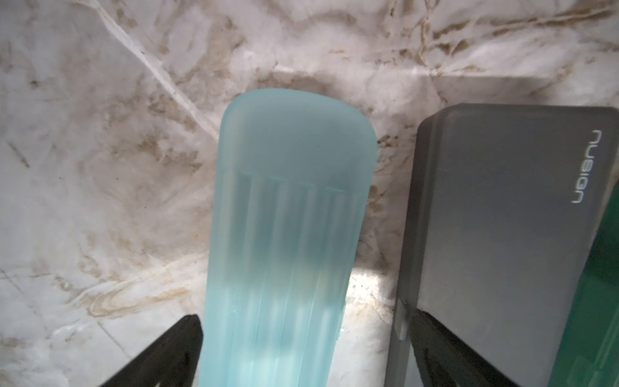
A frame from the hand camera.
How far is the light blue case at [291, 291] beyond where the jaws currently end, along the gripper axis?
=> 0.8 in.
